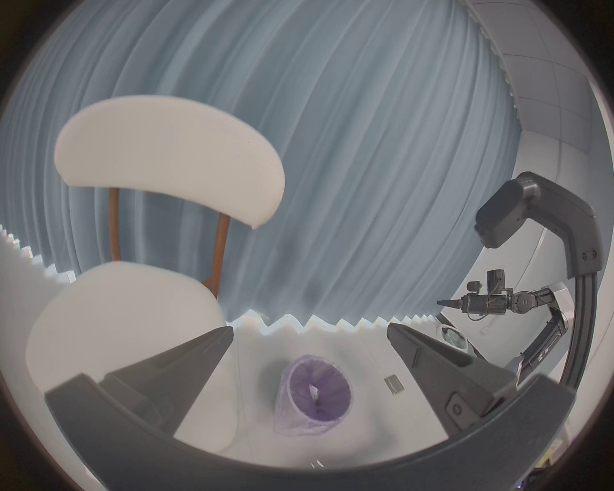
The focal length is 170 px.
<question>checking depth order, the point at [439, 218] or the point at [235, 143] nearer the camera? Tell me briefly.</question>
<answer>The point at [235, 143] is in front.</answer>
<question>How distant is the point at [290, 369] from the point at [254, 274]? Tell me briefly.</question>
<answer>I'd say 0.398 meters.</answer>
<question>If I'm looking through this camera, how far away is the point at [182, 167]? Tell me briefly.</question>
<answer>Roughly 0.244 meters from the viewpoint.</answer>
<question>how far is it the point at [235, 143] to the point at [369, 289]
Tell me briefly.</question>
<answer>That's roughly 1.005 meters.</answer>
